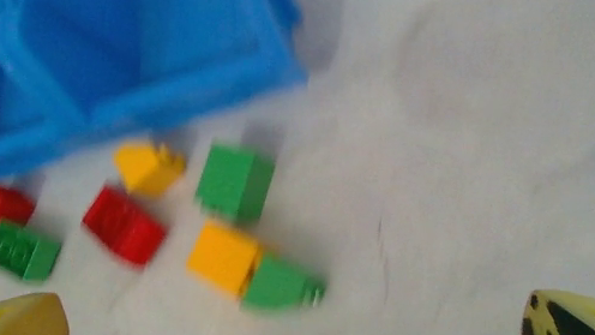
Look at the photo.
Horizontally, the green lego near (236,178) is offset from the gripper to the left.
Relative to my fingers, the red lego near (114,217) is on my left.
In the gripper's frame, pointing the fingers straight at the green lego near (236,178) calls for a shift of 0.031 m to the left and 0.072 m down.
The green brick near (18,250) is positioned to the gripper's left.
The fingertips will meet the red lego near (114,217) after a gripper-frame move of 0.118 m to the left, 0.116 m down and 0.193 m forward.
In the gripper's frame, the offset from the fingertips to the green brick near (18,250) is 0.197 m to the left, 0.151 m down and 0.201 m forward.
